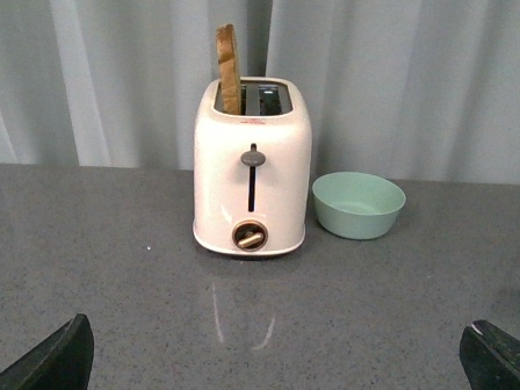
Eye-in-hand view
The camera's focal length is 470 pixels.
Ignoring sideways offset, the cream toaster is ahead of the fingertips along the approach axis by 35.5 cm.
